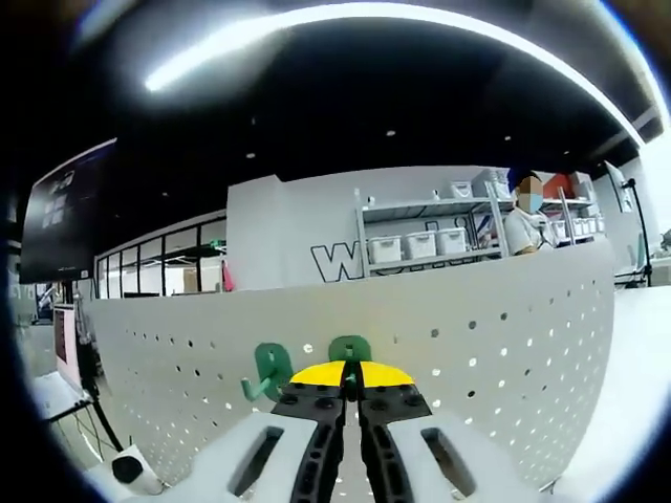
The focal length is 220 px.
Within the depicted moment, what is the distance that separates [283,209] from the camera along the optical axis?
2721mm

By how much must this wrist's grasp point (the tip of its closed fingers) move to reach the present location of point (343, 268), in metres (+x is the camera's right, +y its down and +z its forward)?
(-0.072, 0.078, 2.490)

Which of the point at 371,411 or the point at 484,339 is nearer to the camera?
the point at 371,411

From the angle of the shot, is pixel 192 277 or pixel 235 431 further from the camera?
pixel 192 277

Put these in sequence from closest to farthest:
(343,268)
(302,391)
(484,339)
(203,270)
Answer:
(302,391)
(484,339)
(343,268)
(203,270)

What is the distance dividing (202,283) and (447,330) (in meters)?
4.130

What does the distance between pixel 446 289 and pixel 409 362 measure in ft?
0.160

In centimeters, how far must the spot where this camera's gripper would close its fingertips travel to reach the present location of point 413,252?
203.6

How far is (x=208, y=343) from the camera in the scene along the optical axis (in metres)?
0.131

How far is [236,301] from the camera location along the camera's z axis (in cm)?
13.2

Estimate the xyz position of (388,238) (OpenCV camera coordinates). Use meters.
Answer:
(0.367, -0.175, 2.018)

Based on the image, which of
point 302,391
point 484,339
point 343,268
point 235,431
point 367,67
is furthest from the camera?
point 343,268

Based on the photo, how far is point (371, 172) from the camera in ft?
9.061

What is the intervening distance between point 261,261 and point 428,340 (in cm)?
265.1

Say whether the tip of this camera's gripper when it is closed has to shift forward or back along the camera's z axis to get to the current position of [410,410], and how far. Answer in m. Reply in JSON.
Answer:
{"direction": "back", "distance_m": 0.068}

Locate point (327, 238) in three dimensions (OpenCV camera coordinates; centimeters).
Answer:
(-25.0, -22.9, 265.4)

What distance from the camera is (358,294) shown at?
0.415ft

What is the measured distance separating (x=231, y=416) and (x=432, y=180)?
120.98 inches

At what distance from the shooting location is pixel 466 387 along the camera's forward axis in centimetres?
11.4

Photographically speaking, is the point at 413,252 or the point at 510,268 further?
the point at 413,252

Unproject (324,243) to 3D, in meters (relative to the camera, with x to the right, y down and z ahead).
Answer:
(-0.287, -0.165, 2.644)

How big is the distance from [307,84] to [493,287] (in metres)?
2.193

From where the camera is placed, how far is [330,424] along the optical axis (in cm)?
5.4

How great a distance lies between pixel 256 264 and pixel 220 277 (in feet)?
1.589

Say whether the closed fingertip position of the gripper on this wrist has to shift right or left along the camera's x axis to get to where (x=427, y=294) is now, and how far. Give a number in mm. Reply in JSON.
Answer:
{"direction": "right", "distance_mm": 35}

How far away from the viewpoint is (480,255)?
7.042 feet

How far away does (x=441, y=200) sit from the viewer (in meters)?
2.139
